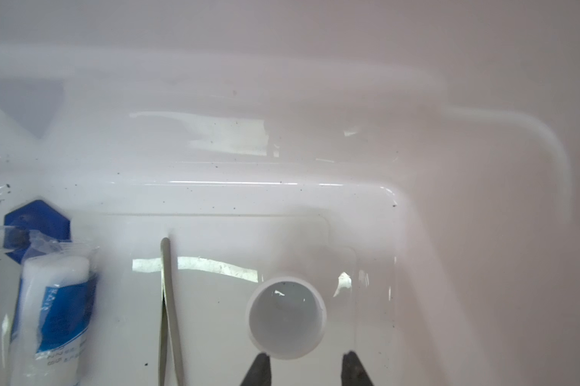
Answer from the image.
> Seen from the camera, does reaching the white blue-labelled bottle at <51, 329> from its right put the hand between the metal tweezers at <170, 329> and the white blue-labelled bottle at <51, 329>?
yes
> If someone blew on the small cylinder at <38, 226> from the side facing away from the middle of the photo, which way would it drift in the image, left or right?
right
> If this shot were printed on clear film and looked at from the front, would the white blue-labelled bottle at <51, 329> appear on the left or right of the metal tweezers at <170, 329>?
left
